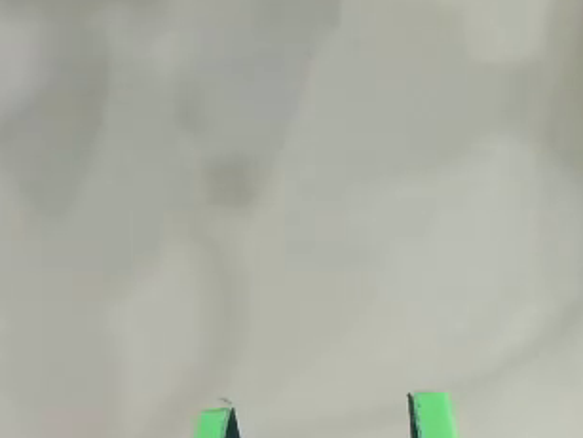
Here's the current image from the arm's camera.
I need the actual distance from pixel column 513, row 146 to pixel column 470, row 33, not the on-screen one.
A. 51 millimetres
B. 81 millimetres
B
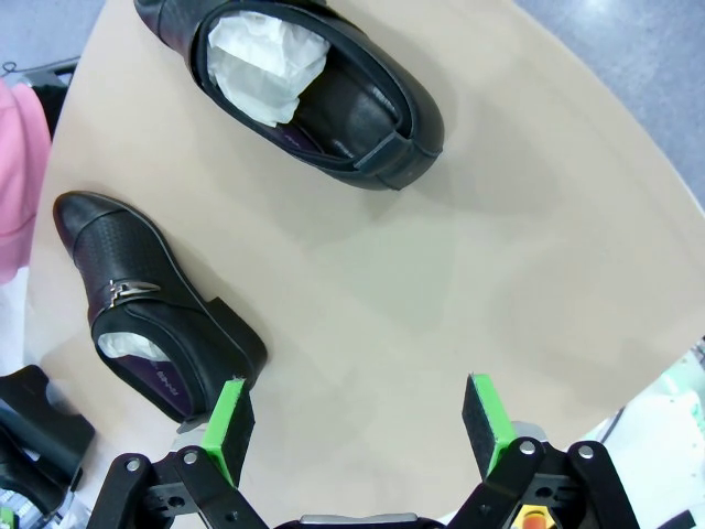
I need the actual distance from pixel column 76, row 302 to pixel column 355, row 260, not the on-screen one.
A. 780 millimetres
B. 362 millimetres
B
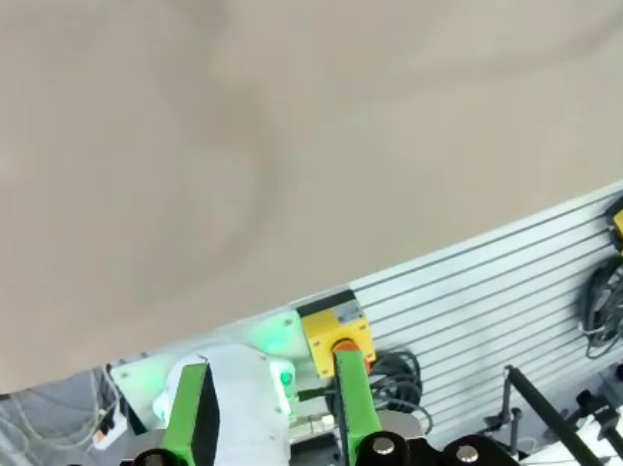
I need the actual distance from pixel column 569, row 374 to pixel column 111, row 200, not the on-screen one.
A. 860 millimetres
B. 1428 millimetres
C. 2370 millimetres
A
